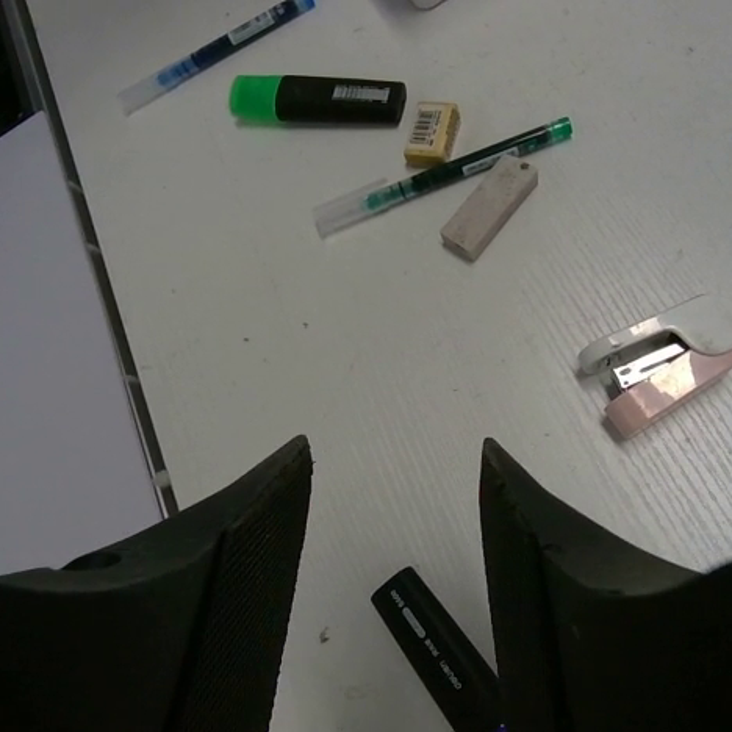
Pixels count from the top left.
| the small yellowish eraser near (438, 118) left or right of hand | Right. |
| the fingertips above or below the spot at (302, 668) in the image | Above. |
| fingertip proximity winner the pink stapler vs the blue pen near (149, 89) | The pink stapler. |
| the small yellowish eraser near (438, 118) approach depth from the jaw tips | 230 mm. |
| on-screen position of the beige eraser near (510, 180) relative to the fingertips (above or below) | Above. |
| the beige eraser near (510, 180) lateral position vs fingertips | Right by 50 mm. |
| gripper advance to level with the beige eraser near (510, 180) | 189 mm. |
